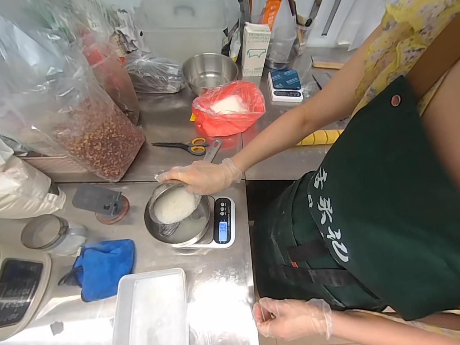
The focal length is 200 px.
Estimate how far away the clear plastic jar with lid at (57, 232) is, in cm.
50.2
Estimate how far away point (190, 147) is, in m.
0.722
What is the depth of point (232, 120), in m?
0.689
